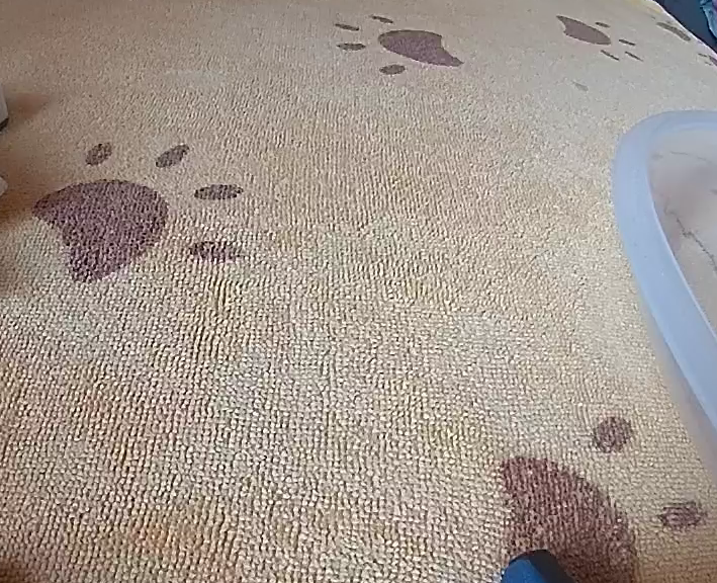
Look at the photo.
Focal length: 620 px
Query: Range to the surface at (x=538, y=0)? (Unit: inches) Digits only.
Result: 15.0
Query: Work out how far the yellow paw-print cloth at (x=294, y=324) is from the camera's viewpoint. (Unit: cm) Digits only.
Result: 14.7
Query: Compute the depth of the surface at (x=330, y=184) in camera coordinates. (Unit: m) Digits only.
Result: 0.190
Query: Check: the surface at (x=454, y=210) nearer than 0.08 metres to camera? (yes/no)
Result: No.
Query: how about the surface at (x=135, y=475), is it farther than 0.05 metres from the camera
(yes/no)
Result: Yes.
